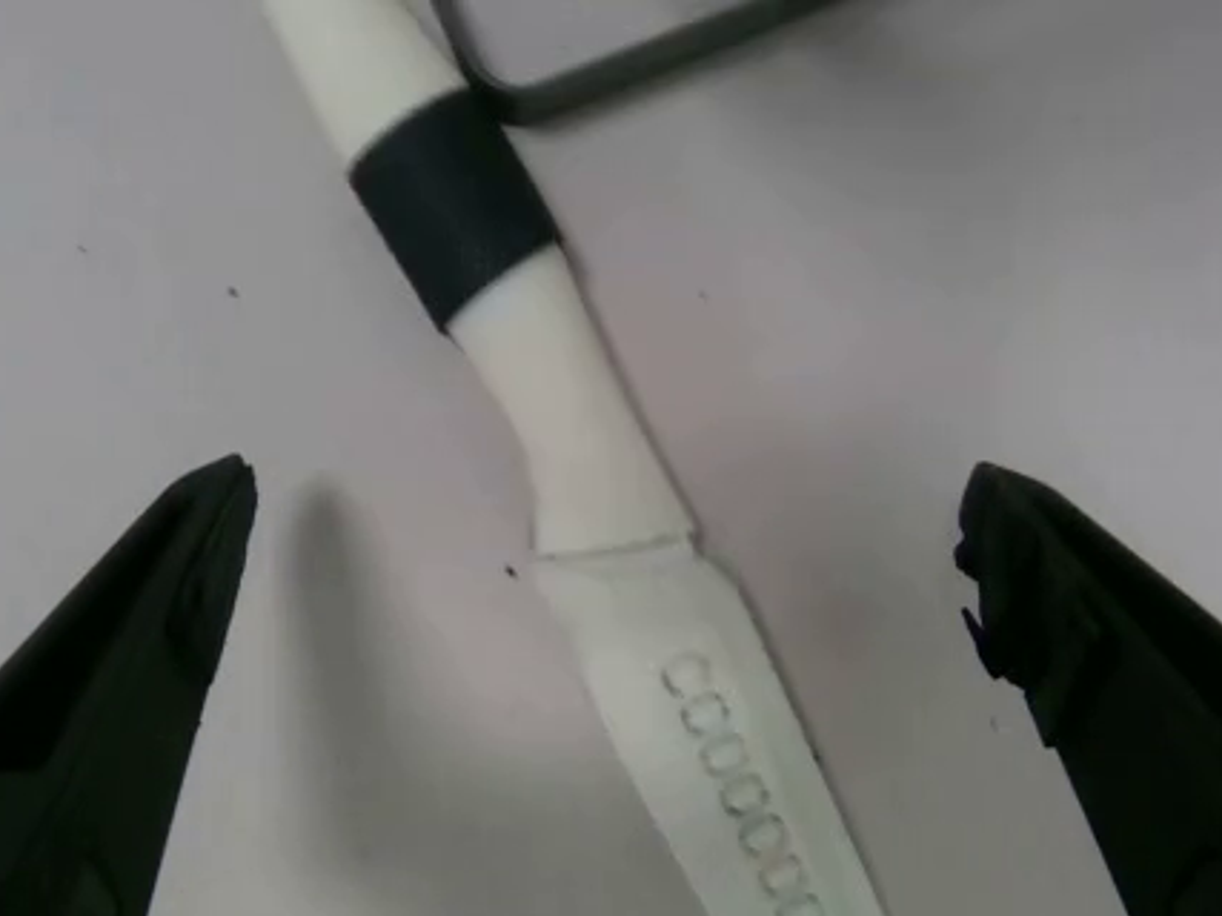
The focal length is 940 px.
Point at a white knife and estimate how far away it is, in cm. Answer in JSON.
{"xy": [685, 685], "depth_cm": 13.5}
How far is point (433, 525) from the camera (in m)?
0.13
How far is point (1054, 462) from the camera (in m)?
0.13
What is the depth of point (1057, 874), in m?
0.14
